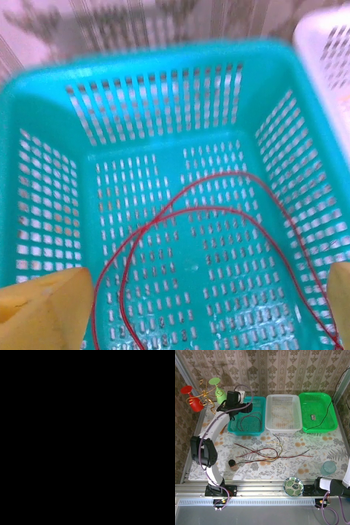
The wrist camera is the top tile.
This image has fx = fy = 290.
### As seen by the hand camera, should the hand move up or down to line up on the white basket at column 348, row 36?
Up

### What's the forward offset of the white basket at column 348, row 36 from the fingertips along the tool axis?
27.0 cm

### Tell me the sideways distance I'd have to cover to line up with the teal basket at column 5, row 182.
14.3 cm to the left

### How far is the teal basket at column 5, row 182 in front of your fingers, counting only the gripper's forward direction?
10.6 cm

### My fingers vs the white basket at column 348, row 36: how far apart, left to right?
15.3 cm to the right

